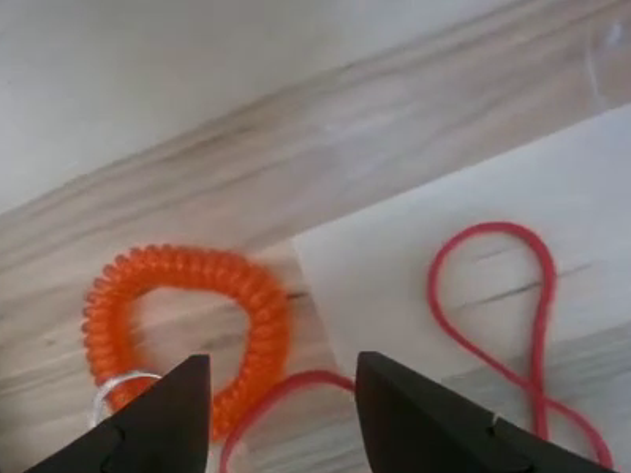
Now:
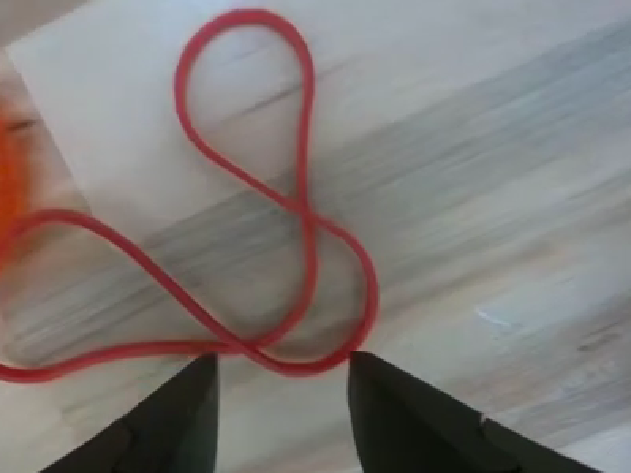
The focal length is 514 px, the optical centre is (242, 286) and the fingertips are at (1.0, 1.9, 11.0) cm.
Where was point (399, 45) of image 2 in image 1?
out of view
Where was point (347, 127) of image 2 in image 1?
[582, 322]
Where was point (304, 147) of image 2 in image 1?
[540, 335]
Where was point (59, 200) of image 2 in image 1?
[314, 357]
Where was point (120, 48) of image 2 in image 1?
[384, 243]
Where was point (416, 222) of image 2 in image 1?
out of view
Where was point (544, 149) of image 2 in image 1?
out of view
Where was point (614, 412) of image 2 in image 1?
out of view
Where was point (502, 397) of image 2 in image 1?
out of view
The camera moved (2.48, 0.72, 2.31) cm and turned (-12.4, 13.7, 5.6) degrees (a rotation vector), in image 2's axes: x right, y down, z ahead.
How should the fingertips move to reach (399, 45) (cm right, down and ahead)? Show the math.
Match in image 1: out of view, so can't triangulate
Estimated depth ≈ 9.6 cm
Right of the camera = (x - centre x) * depth / focal length = (399 - 242) * 9.6 / 514 = 2.9 cm
Down from the camera = (y - centre y) * depth / focal length = (45 - 286) * 9.6 / 514 = -4.5 cm
Offset = (right, down, depth) - fingertips = (2.9, -4.5, 9.6) - (1.0, 1.9, 11.0) = (1.9, -6.4, -1.4) cm
Between the fingers? no
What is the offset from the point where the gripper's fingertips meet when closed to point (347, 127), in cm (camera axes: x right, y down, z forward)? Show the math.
Match in image 1: (582, 322)
Lens distortion: small
Without the rotation = (582, 322) rotated by (12.4, -13.7, -5.6) degrees = (427, 188)
Shift in x = 427 - 347 = 80 px
Pixels from centre = 427 - 242 = 185 px
Depth = (focal length * move right - pixels from centre * move ahead) / shift = (514 * 2.48 - 185 * 2.31) / 80 = (1274.72 - 427.35) / 80 = 847.37 / 80 = 10.6 cm
Right of the camera = (x - centre x) * depth / focal length = (347 - 242) * 10.6 / 514 = 2.2 cm
Down from the camera = (y - centre y) * depth / focal length = (127 - 286) * 10.6 / 514 = -3.3 cm
Offset = (right, down, depth) - fingertips = (2.2, -3.3, 10.6) - (1.0, 1.9, 11.0) = (1.2, -5.2, -0.4) cm
Between the fingers? no
